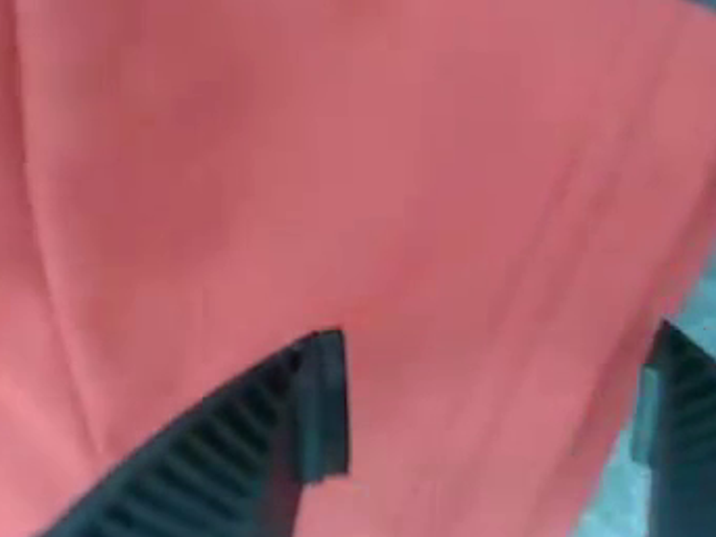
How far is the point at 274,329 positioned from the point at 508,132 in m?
0.04

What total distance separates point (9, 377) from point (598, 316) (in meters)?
0.09

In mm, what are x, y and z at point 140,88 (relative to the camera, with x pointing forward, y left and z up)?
(128, 30, 24)

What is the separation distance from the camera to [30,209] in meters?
0.13

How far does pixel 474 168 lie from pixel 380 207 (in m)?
0.01

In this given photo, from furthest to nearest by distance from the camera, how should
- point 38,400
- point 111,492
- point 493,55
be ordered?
point 38,400 > point 493,55 > point 111,492

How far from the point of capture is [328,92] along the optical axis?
12.6 cm

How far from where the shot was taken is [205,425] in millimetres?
110

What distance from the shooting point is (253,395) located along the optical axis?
117 millimetres

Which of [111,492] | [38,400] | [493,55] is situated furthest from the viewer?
[38,400]

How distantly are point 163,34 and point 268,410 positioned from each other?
0.05m

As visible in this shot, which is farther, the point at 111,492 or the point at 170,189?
the point at 170,189

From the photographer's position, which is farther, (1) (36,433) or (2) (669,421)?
(1) (36,433)

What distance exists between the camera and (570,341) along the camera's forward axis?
0.13m

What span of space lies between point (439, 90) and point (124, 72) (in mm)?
43

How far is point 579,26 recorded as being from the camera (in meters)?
0.12

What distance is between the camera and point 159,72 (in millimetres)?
128

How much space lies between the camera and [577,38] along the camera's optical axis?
11.9 centimetres

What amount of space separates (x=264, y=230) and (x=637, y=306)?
5.3cm

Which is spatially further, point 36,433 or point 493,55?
point 36,433

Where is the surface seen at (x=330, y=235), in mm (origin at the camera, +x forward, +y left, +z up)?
(132, 4, 5)

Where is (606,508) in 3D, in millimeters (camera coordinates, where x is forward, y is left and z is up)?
(153, -40, -38)

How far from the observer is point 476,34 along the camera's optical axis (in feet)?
0.39
